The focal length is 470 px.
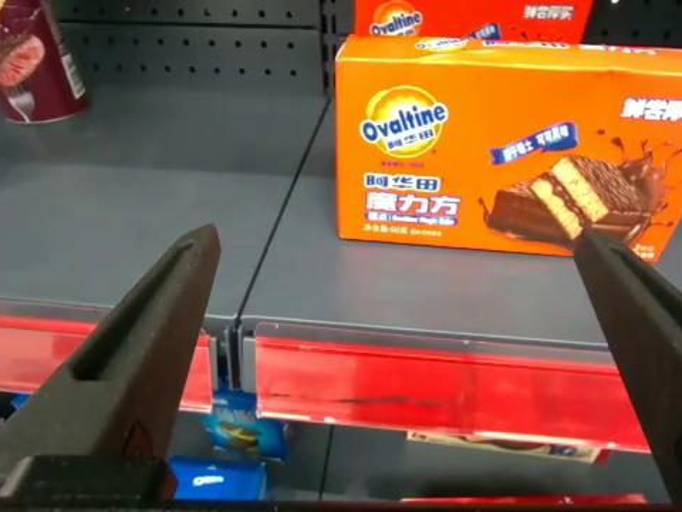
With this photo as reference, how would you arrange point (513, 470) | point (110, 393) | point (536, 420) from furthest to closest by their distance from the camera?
point (513, 470) → point (536, 420) → point (110, 393)

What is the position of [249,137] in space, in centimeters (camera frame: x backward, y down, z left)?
(-38.9, -9.8, 7.5)

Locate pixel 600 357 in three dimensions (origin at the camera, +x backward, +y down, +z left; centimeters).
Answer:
(-21.1, 4.8, -12.1)

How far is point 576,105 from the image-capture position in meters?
0.219

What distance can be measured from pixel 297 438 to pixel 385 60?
0.541 meters

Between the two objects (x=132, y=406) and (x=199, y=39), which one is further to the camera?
(x=199, y=39)

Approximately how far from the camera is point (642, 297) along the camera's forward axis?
0.302ft

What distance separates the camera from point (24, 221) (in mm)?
299

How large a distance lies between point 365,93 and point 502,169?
8.2cm

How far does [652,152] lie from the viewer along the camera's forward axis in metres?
0.223

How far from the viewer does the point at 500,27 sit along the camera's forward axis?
15.34 inches

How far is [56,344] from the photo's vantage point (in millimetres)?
242

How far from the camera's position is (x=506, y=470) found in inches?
23.55

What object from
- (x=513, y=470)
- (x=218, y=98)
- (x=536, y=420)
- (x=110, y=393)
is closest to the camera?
(x=110, y=393)

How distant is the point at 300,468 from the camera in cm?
61.0

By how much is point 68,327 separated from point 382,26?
32.7 cm

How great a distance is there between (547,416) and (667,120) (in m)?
0.154

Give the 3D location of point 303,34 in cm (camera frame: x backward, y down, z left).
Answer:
(-44.2, -20.9, 3.5)

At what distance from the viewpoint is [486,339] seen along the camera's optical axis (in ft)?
0.718

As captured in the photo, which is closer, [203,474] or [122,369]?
[122,369]

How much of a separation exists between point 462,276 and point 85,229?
0.227 m

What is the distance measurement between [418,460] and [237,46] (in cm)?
53.8
